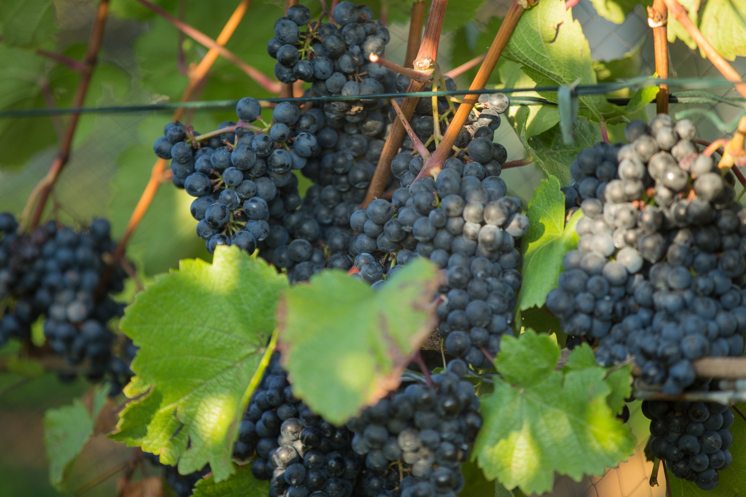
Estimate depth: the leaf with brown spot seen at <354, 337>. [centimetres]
38.5
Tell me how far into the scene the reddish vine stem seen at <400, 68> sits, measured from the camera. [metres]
0.478
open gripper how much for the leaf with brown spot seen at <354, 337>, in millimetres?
86
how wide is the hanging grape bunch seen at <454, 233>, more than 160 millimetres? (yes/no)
No.
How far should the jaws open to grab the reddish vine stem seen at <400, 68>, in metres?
0.004
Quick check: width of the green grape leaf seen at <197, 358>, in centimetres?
8.3
